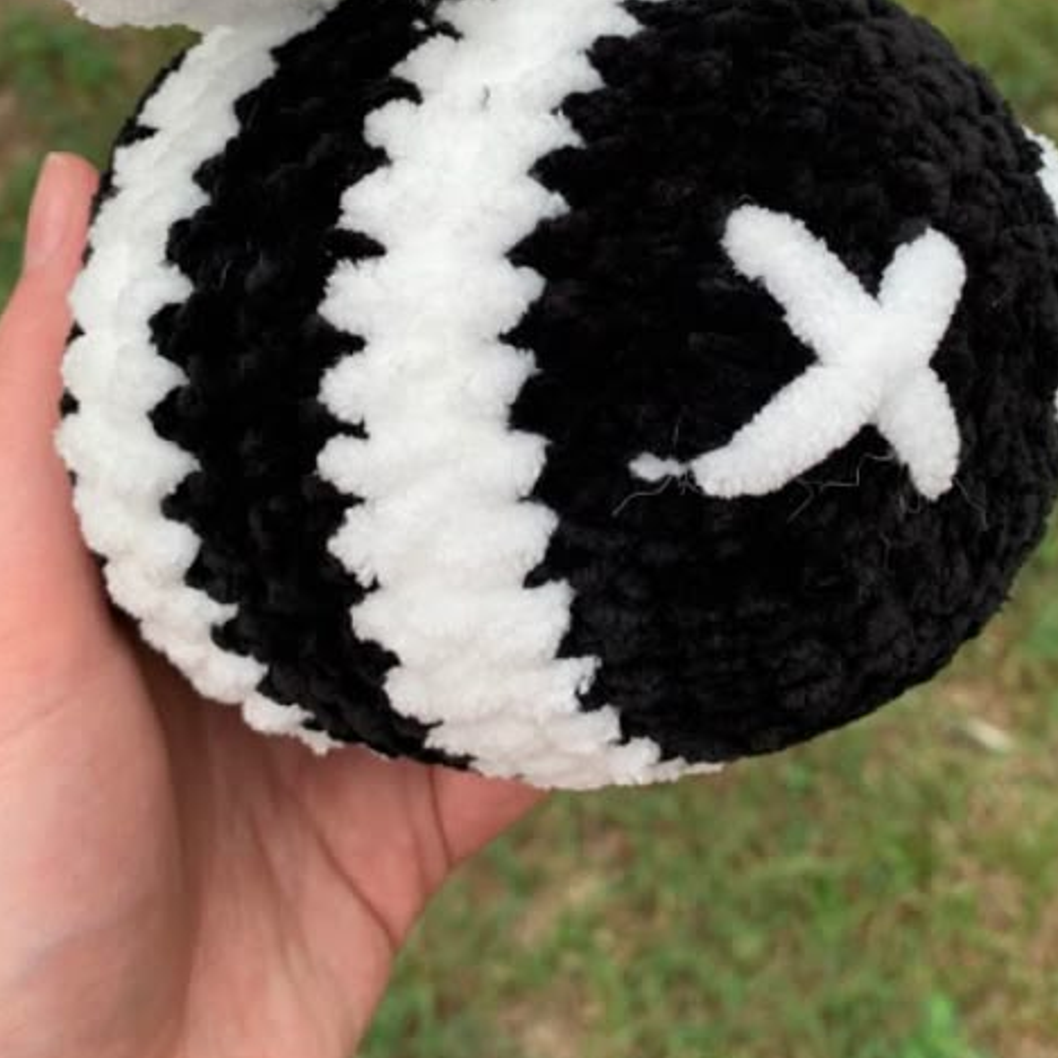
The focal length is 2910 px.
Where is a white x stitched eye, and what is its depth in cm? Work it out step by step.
Location: (842, 362)
Edges: (762, 496), (928, 229)
Span in the image = sqrt((928 - 762)^2 + (496 - 229)^2) = 314 px
True span ≈ 3.8 cm
Distance = focal length * true span / span in the image = 2910 * 3.8 / 314 = 35.2 cm
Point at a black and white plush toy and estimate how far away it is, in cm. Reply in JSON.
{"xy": [541, 276], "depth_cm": 35.2}
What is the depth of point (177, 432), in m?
0.372
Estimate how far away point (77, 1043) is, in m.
0.426
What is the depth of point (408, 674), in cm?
36.2
